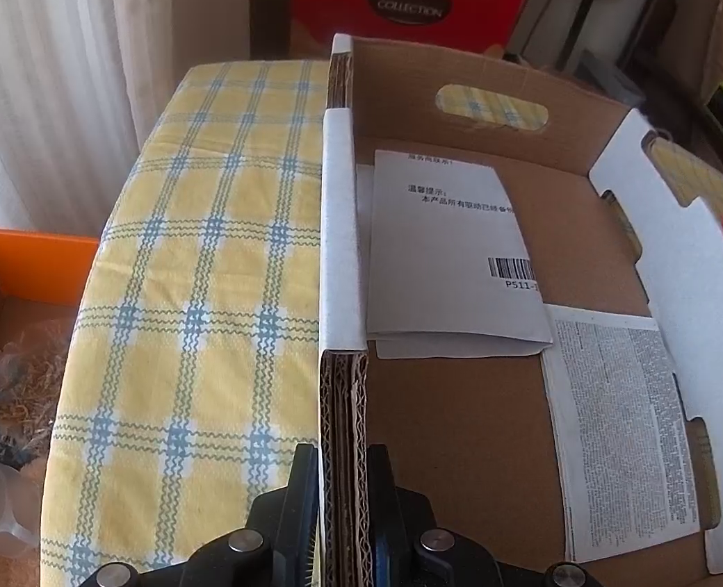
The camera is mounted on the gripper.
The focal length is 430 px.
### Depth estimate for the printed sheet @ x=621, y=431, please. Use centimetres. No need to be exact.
about 14 cm

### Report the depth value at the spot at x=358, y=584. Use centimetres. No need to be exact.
about 6 cm

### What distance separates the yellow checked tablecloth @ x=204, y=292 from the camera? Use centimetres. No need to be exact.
about 16 cm

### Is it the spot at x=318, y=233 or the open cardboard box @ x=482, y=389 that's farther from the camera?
the spot at x=318, y=233

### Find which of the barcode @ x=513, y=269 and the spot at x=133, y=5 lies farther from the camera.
the spot at x=133, y=5

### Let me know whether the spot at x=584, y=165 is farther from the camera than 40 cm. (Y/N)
N

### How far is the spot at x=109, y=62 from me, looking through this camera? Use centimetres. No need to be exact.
about 26 cm

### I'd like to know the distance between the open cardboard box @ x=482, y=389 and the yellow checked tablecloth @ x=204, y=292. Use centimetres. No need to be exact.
about 11 cm

